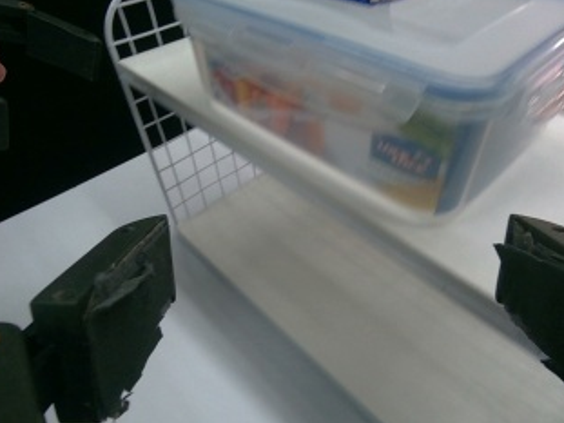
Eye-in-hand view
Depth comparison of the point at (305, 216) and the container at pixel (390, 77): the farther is the point at (305, 216).
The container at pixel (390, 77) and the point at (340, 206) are 7 cm apart.
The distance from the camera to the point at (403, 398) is 30 cm.
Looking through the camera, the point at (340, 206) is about 19 cm away.
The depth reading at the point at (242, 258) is 41 cm.
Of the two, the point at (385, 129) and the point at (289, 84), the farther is the point at (289, 84).
